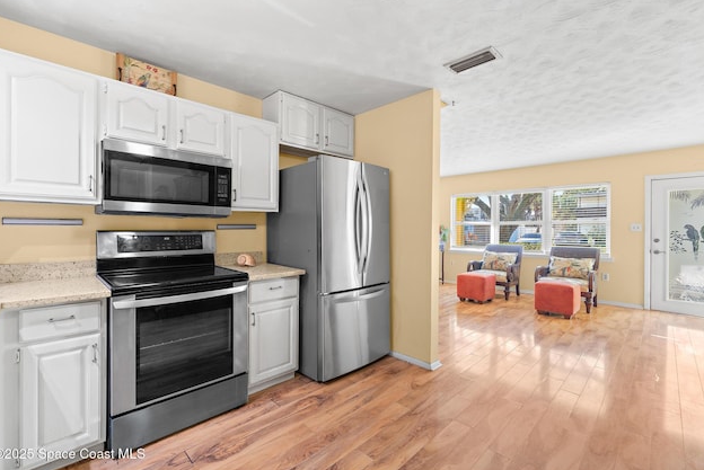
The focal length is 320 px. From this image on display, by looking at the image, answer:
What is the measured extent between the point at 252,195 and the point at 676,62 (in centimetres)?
344

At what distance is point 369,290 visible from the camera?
2974 mm

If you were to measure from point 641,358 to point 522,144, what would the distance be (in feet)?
9.98

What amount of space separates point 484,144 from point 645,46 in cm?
260

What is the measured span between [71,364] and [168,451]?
0.72 m

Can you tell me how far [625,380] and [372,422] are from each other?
7.36ft

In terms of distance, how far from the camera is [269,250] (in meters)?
3.18

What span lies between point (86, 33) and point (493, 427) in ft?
12.1

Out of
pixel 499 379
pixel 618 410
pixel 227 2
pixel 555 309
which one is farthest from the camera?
pixel 555 309

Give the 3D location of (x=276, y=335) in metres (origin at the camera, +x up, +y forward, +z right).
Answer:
(-0.80, 2.57, -0.60)

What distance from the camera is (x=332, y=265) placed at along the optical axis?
8.83ft

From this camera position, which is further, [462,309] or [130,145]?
[462,309]

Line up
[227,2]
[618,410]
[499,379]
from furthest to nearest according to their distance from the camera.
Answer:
1. [499,379]
2. [618,410]
3. [227,2]

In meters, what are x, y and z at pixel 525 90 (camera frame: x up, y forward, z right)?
(1.33, 2.96, 1.59)

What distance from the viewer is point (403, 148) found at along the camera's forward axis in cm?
314

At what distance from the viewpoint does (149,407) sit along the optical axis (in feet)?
6.21

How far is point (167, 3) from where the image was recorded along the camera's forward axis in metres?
1.84

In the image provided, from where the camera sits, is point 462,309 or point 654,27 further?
point 462,309

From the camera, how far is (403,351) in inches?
124

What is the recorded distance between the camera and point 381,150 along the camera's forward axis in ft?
10.9

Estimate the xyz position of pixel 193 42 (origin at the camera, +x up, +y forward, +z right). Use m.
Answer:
(1.32, 2.21, -1.08)

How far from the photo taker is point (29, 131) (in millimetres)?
1810

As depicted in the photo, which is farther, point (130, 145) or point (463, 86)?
point (463, 86)
